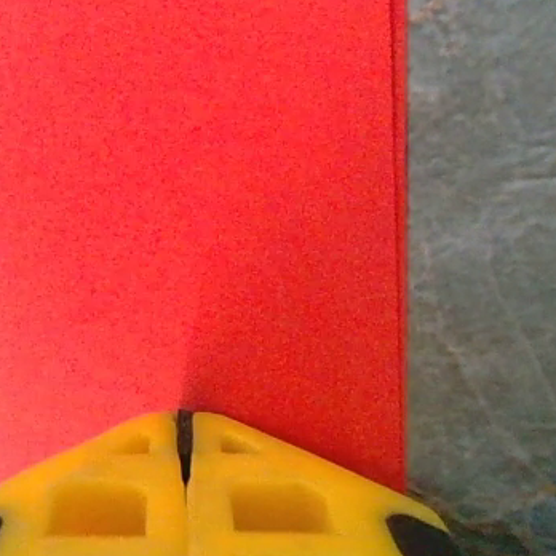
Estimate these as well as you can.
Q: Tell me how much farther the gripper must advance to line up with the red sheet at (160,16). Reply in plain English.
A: The fingertips would come level with the red sheet at (160,16) after a forward move of 0.018 metres.
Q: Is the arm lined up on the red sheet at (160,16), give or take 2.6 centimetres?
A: nope
